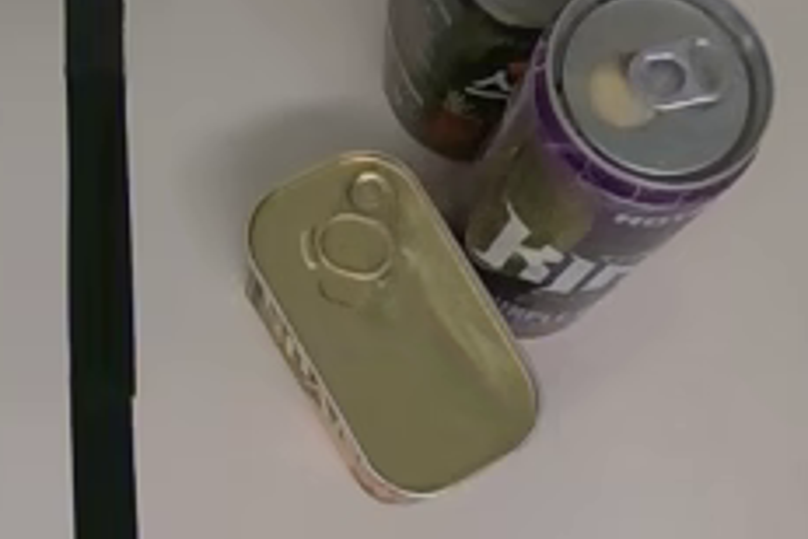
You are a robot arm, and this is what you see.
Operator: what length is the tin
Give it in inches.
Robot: 3.9 inches.
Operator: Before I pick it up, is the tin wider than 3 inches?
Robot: No.
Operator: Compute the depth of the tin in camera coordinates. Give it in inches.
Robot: 15.6 inches.
